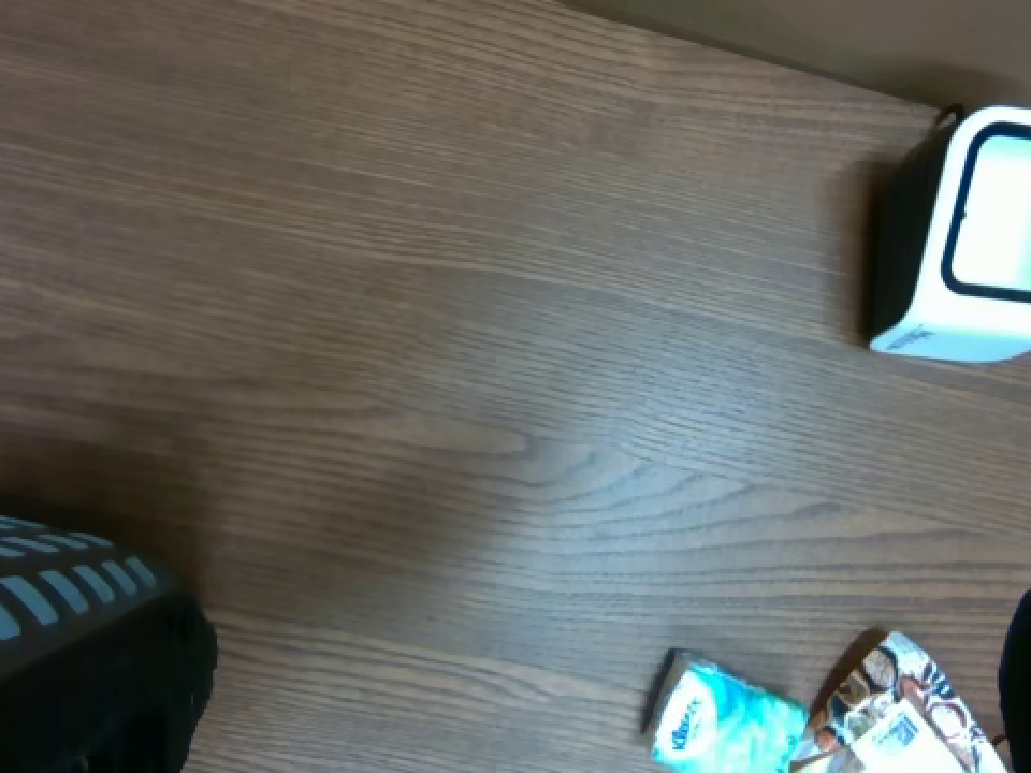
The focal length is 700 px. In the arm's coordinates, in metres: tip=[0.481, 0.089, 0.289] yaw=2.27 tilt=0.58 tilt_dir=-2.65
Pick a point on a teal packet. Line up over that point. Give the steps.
Teal packet: at (724, 728)
Spot straight below the gripper: (496, 506)
Error right in the picture ~ 0.118 m
Error up in the picture ~ -0.112 m
Picture right, in the arm's axes = (cos(yaw), sin(yaw)) = (cos(2.27), sin(2.27)) = (-0.644, 0.765)
Picture up, in the arm's axes = (-sin(yaw), cos(yaw)) = (-0.765, -0.644)
Move = error right * picture right + error up * picture up = 0.118 * (-0.644, 0.765) + (-0.112) * (-0.765, -0.644) = (0.010, 0.162) m
Target = tip + move = (0.481, 0.089) + (0.010, 0.162) = (0.491, 0.251) m
Distance to move = sqrt(0.010**2 + 0.162**2) = 0.162 m
Lined up before moving (within 0.02 m)? 0.162 >= 0.02, so no
